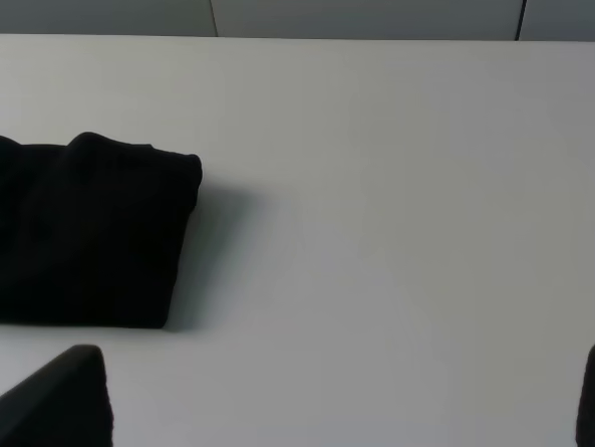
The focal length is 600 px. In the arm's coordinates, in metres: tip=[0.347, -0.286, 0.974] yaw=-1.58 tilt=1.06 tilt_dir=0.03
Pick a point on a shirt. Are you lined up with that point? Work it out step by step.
Shirt: pixel (90, 230)
Where the gripper would land, going straight down: below the picture
Gap right in the picture: about -0.185 m
Gap up in the picture: about 0.208 m
Picture right, in the arm's axes = (cos(yaw), sin(yaw)) = (cos(-1.58), sin(-1.58)) = (-0.009, -1.000)
Picture up, in the arm's axes = (-sin(yaw), cos(yaw)) = (1.000, -0.009)
Move = gap right * picture right + gap up * picture up = -0.185 * (-0.009, -1.000) + 0.208 * (1.000, -0.009) = (0.210, 0.183) m
Target = tip + move = (0.347, -0.286) + (0.210, 0.183) = (0.557, -0.103) m
Length of the move = sqrt(0.210^2 + 0.183^2) = 0.279 m
Lined up (within 0.02 m)? 0.279 >= 0.02, so no
